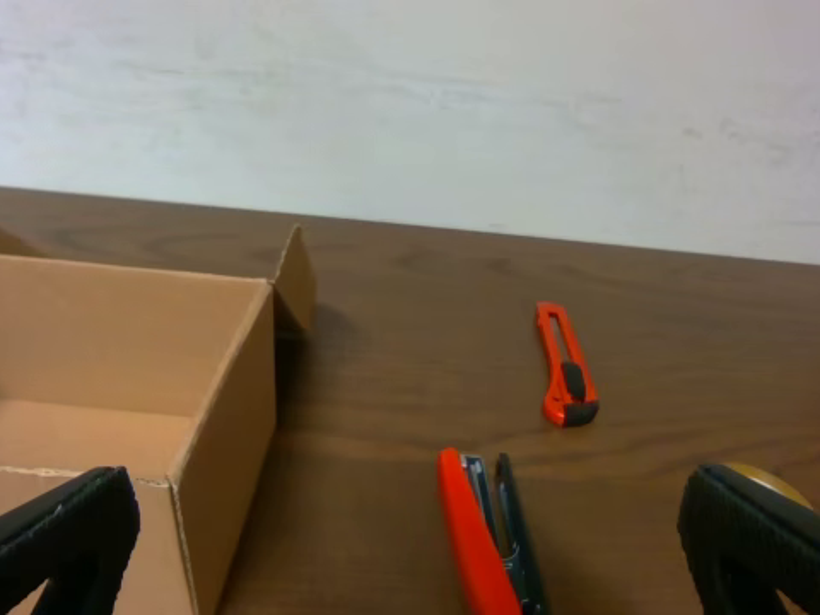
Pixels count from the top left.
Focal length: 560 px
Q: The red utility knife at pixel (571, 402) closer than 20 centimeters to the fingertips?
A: No.
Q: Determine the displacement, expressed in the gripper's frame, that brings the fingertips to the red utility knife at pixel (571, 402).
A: Right 11.2 centimeters / down 13.8 centimeters / forward 23.4 centimeters.
